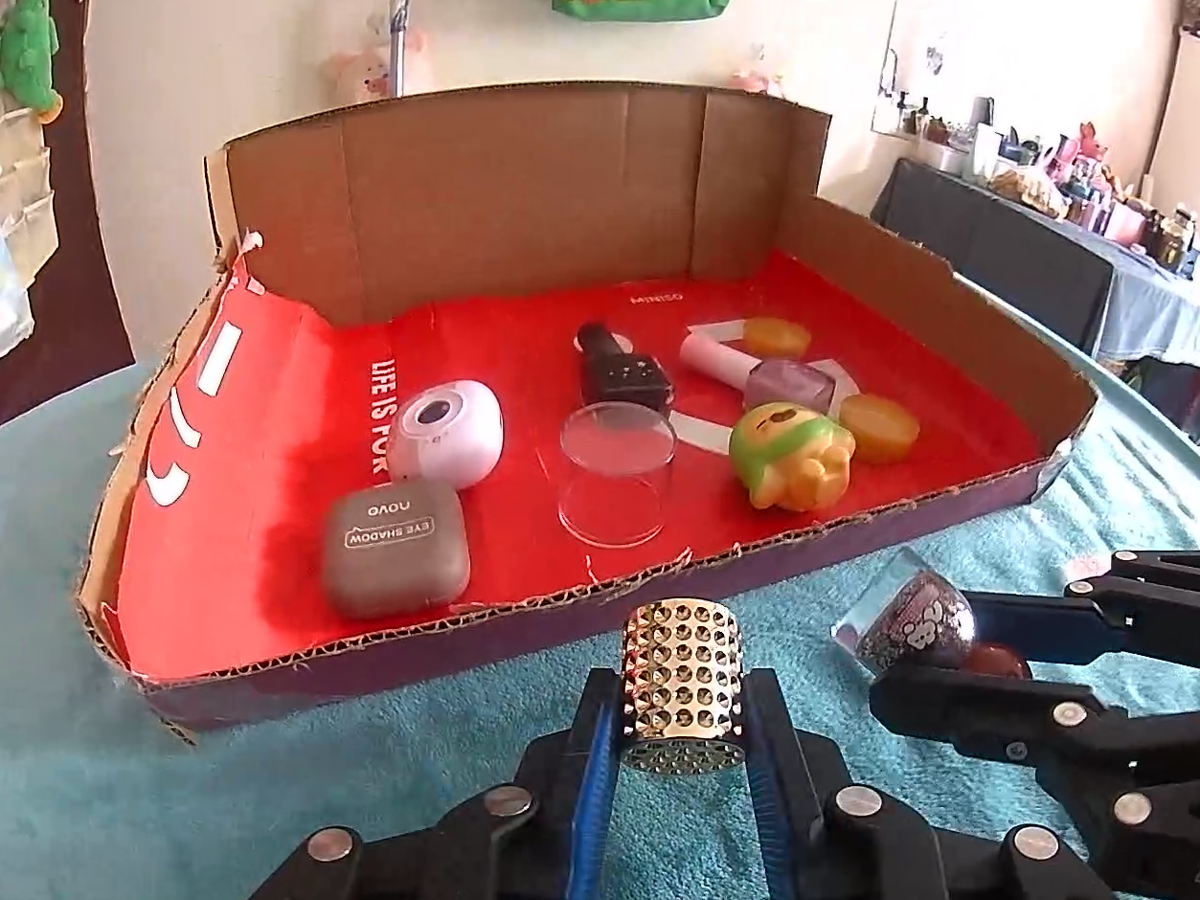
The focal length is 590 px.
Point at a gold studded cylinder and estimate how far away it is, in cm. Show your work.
Position in the image: (680, 645)
Edge pixels: (683, 598), (683, 773)
Size in pixels = 773 − 598 = 175 px
Physical size ≈ 3.6 cm
Distance = focal length × physical size ÷ size in pixels = 590 × 3.6 ÷ 175 = 12.1 cm
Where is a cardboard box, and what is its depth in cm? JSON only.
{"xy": [462, 226], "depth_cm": 29.3}
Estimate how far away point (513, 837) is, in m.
0.073
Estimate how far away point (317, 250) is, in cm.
26.0
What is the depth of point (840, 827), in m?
0.073
